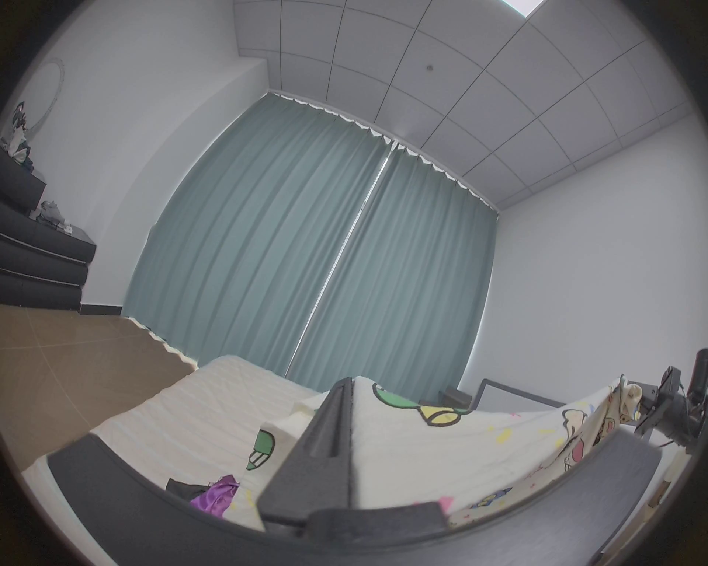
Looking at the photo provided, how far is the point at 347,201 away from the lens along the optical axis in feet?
5.31

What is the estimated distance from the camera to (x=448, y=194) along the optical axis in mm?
1914

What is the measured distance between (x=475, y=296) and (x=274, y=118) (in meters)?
2.90

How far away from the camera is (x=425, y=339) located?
1.65 m

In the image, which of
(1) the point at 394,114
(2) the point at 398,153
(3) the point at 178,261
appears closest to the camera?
(3) the point at 178,261

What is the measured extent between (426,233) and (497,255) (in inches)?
39.26

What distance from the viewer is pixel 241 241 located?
4.591 feet

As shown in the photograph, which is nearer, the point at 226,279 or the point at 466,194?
the point at 226,279

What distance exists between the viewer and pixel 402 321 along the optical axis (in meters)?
1.61

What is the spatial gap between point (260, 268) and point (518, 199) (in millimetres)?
2878

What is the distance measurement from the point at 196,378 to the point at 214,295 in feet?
2.88

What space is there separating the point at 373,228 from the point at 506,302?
4.884ft

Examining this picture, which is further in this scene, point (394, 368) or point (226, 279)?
point (394, 368)

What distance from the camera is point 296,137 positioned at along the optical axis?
5.227ft

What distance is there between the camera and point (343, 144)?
1696 millimetres

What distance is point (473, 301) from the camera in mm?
1811

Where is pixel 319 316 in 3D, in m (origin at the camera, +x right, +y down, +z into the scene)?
(-0.259, 0.263, 1.457)

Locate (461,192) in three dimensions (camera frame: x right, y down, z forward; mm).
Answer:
(1307, -1080, 1970)

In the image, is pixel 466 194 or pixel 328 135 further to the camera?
pixel 466 194

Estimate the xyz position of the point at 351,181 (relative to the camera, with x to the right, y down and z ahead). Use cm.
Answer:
(-1.3, -94.3, 165.5)

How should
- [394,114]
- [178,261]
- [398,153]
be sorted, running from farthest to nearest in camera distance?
[398,153]
[394,114]
[178,261]

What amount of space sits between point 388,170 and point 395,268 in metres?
1.03

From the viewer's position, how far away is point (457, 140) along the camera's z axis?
1511 millimetres
